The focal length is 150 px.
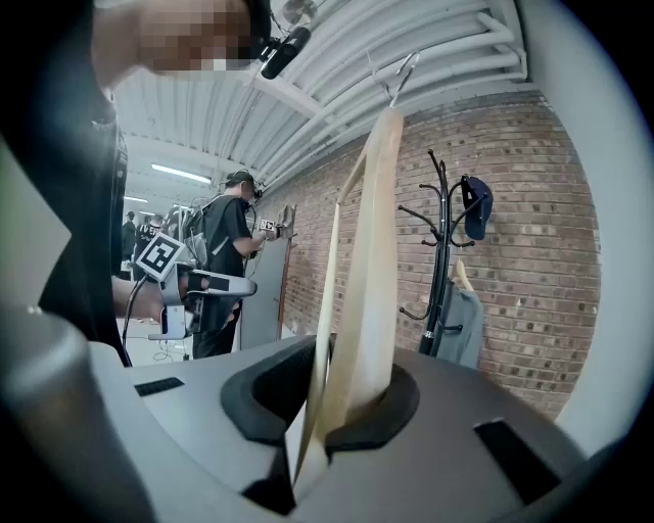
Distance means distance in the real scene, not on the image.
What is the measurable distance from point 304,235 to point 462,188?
5.069 ft

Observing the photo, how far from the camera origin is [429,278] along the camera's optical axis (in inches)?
31.69

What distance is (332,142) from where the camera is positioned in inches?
56.35

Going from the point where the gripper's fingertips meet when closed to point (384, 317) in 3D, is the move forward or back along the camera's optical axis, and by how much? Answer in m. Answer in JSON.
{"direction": "back", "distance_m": 0.042}

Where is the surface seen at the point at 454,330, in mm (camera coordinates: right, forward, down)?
(460, 432, 259)

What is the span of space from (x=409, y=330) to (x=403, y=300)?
192 mm

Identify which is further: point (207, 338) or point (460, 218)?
point (207, 338)

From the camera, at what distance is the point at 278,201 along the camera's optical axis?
2540 mm

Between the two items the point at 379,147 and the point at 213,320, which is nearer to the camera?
the point at 379,147

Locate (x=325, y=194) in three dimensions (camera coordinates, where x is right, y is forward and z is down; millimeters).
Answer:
(-8, 1605, -695)

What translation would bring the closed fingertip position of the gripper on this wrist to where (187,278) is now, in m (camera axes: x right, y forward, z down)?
(-0.198, 0.076, -0.023)

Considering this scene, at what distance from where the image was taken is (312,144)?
1494 millimetres

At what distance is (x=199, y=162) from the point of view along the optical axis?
6.671 feet

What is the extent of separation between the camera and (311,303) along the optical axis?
61.42 inches

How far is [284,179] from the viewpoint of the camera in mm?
2451

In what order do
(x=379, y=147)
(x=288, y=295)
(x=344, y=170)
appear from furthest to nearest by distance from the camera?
(x=288, y=295)
(x=344, y=170)
(x=379, y=147)

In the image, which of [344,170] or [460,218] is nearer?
[460,218]

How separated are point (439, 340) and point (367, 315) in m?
0.72

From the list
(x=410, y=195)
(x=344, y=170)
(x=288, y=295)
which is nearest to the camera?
(x=410, y=195)

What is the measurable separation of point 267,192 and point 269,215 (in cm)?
73.5

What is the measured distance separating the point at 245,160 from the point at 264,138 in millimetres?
831

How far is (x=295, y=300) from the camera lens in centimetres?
176.8

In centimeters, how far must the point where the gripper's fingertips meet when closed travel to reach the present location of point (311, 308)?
152.6

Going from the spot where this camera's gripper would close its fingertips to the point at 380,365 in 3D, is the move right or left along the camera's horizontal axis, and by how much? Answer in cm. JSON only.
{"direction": "right", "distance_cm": 3.1}

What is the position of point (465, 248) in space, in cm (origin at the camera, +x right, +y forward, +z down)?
(75.8, 67.3, -5.3)

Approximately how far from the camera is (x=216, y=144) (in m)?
1.87

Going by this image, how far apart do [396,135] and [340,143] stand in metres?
1.81
